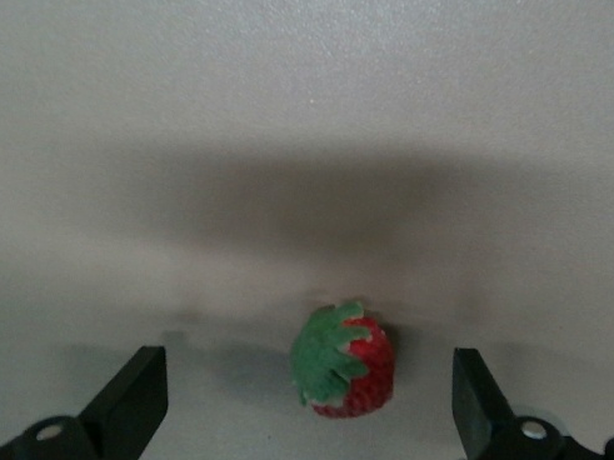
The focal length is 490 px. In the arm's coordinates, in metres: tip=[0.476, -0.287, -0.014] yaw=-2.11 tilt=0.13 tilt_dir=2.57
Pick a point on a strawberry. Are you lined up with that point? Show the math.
Strawberry: at (342, 354)
Going straight down, the gripper lands at: (311, 358)
Gap right in the image ≈ 0.011 m
Gap up in the image ≈ 0.018 m
Image right, in the arm's axes = (cos(yaw), sin(yaw)) = (cos(-2.11), sin(-2.11)) = (-0.513, -0.858)
Image up, in the arm's axes = (-sin(yaw), cos(yaw)) = (0.858, -0.513)
Move = gap right × image right + gap up × image up = 0.011 × (-0.513, -0.858) + 0.018 × (0.858, -0.513) = (0.010, -0.019) m
New position = tip + move = (0.476, -0.287) + (0.010, -0.019) = (0.486, -0.306) m
Length of the move = √(0.010² + (-0.019)²) = 0.021 m
Lined up (within 0.02 m)? 0.021 ≥ 0.02, so no
